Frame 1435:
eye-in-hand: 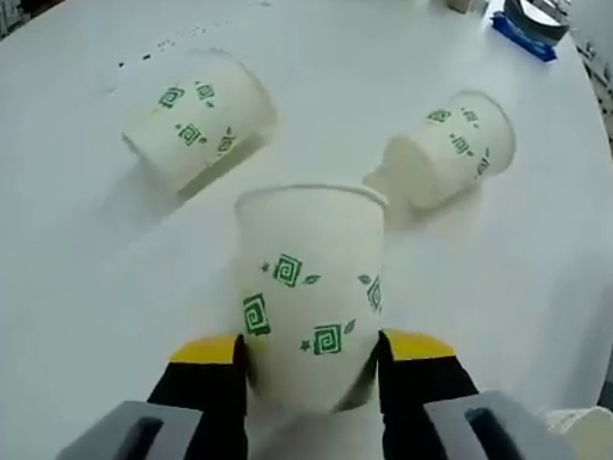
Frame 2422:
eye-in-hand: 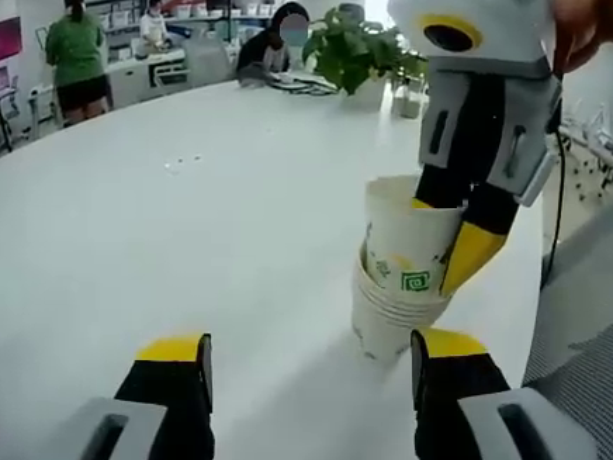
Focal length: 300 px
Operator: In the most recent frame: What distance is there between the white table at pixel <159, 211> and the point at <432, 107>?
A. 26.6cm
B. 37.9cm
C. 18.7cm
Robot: B.
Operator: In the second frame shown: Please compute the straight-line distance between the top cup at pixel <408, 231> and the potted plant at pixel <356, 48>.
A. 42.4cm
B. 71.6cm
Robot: B.
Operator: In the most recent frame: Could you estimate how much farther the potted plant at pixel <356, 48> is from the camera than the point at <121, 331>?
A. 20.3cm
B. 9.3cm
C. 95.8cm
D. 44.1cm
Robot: D.
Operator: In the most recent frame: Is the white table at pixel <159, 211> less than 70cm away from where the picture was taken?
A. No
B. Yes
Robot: B.
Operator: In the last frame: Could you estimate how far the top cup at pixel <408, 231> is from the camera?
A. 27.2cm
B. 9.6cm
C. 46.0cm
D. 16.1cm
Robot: D.
